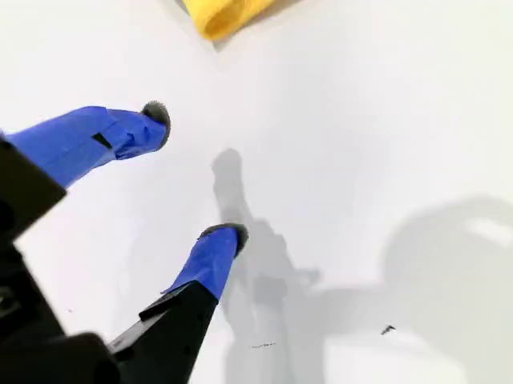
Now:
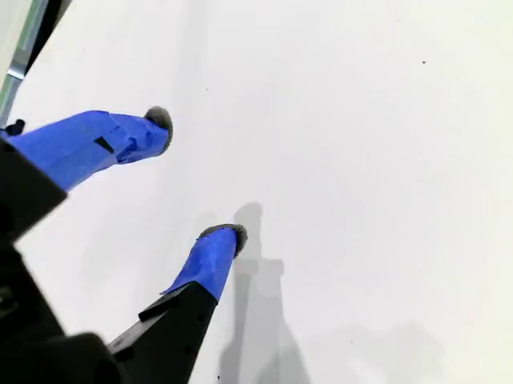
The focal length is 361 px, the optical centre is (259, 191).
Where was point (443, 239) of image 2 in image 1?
out of view
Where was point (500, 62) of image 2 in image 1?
out of view
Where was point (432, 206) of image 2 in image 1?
out of view
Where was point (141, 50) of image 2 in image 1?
out of view
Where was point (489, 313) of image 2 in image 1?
out of view
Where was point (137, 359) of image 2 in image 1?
on the gripper
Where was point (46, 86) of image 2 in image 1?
out of view
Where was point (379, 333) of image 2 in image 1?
out of view
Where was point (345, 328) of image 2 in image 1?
out of view
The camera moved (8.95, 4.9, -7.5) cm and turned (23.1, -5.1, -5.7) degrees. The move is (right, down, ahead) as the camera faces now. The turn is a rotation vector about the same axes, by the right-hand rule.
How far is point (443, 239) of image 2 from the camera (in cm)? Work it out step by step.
Match in image 1: out of view, so can't triangulate
Depth ≈ 11.5 cm
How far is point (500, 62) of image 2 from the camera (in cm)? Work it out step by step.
Match in image 1: out of view, so can't triangulate
Depth ≈ 11.5 cm
